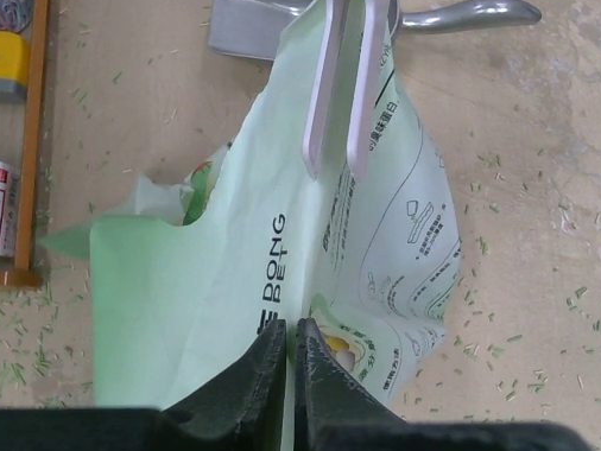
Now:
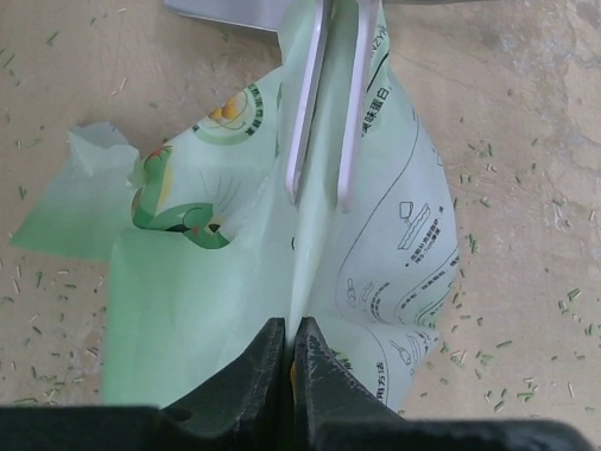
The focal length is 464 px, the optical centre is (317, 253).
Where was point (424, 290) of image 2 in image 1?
[432, 282]
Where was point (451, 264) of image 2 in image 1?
[454, 255]
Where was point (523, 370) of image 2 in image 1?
[533, 363]
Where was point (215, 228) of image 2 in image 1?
hidden
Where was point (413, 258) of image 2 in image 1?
[422, 250]
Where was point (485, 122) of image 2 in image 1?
[493, 136]
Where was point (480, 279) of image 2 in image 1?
[491, 278]
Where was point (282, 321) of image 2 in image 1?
moved
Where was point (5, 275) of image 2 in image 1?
[77, 277]
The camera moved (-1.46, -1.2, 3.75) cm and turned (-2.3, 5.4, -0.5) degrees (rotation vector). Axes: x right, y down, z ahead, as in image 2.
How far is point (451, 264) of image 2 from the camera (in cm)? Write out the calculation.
Match in image 1: (454, 255)
Lens distortion: small
With the camera's turn undone = (454, 255) rotated by (2.3, -5.4, 0.5) degrees = (408, 238)
Shift in x = 408 - 451 = -43 px
Pixels from centre = 408 - 317 = 91 px
Depth = (focal length * move right - pixels from centre * move ahead) / shift = (464 * (-1.46) - 91 * 3.75) / (-43) = (-677.44 - 341.25) / (-43) = -1018.69 / (-43) = 23.7 cm
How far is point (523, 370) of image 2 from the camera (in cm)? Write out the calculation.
Match in image 1: (533, 363)
Lens distortion: small
With the camera's turn undone = (533, 363) rotated by (2.3, -5.4, 0.5) degrees = (479, 341)
Shift in x = 479 - 523 = -44 px
Pixels from centre = 479 - 317 = 162 px
Depth = (focal length * move right - pixels from centre * move ahead) / shift = (464 * (-1.46) - 162 * 3.75) / (-44) = (-677.44 - 607.5) / (-44) = -1284.94 / (-44) = 29.2 cm
